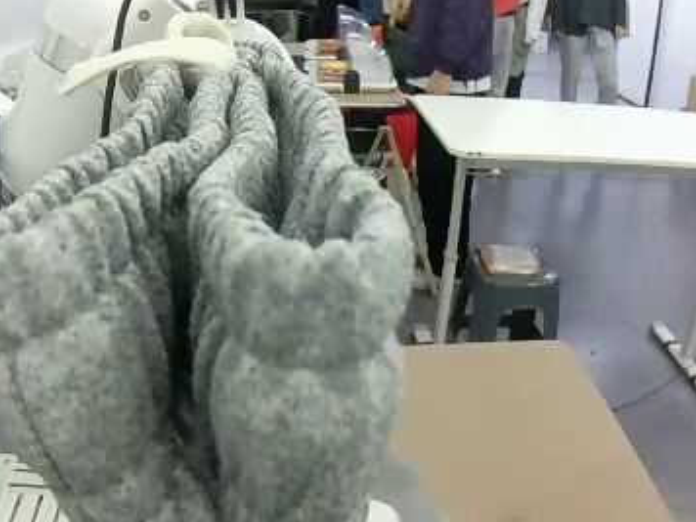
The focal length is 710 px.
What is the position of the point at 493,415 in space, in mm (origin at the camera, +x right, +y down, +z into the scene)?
(170, 177, 796)

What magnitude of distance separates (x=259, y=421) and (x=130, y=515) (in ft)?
0.08

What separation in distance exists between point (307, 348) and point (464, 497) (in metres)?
0.66

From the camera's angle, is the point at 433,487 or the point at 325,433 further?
the point at 433,487

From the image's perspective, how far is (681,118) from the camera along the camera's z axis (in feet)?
7.27

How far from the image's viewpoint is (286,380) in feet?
0.22

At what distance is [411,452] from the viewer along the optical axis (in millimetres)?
738

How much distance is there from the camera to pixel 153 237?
0.08 meters

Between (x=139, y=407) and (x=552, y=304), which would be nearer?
(x=139, y=407)

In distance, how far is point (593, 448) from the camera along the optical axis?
0.74m

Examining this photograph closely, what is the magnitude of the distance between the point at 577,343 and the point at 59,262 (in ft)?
8.54

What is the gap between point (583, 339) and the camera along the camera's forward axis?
8.325 ft

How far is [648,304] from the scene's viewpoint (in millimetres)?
2781

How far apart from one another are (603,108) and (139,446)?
237.6cm

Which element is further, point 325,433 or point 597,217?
point 597,217

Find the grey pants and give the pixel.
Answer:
[198,362]

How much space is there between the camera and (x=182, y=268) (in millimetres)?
82

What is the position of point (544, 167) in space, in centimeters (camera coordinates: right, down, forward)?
(50.1, -23.7, 174.8)
